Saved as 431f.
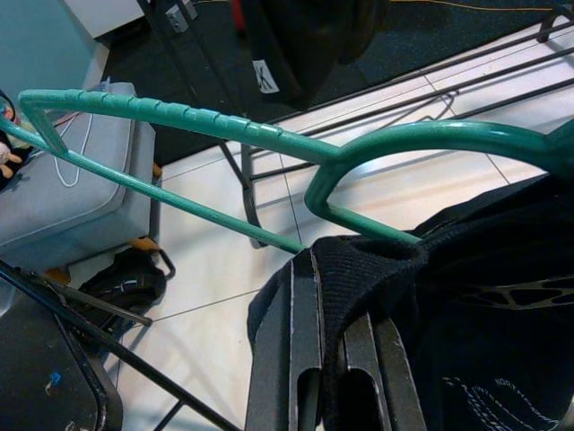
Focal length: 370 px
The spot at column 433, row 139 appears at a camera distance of 9 cm.
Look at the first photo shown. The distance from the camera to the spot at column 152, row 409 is 89 cm.
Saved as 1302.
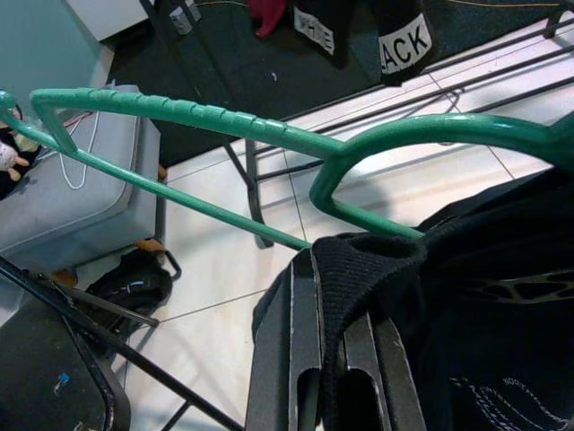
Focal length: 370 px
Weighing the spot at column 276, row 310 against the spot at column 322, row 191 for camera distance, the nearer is the spot at column 276, row 310.
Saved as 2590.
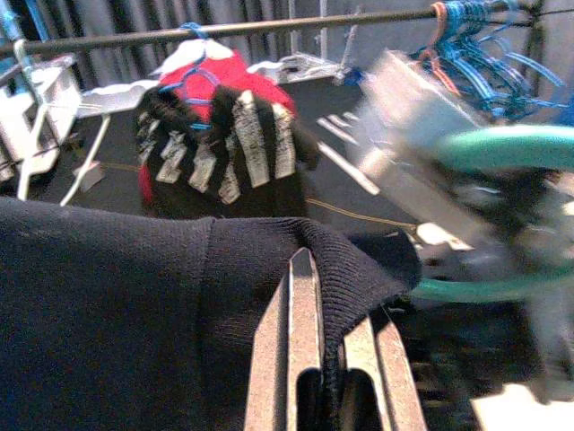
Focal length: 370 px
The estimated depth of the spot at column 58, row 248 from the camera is 11 cm.
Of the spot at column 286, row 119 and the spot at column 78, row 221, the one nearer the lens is the spot at column 78, row 221.
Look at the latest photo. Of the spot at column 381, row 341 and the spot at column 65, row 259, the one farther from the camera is the spot at column 65, row 259.
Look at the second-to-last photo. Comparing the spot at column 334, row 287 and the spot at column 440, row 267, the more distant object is the spot at column 440, row 267.
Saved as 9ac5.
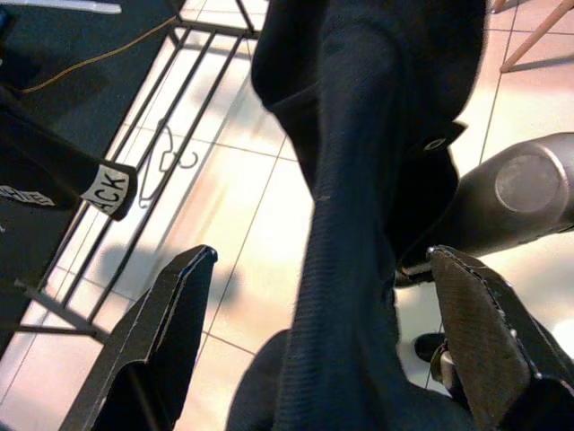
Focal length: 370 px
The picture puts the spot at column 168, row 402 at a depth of 7 cm.
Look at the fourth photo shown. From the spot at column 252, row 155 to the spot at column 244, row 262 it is 33 cm.
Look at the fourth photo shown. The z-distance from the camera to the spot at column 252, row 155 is 114 cm.
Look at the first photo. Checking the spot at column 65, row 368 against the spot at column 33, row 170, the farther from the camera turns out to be the spot at column 33, row 170.
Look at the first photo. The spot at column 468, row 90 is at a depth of 120 cm.
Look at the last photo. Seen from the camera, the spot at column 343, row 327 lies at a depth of 8 cm.
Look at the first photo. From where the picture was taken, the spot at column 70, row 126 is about 106 cm away.
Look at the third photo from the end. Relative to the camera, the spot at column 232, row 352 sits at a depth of 92 cm.
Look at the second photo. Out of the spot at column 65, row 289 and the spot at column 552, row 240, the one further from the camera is the spot at column 65, row 289.
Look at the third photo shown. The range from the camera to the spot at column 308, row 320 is 7 cm.
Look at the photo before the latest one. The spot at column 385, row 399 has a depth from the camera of 6 cm.
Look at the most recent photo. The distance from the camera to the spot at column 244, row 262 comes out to 103 cm.
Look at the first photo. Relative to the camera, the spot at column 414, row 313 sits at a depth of 12 cm.
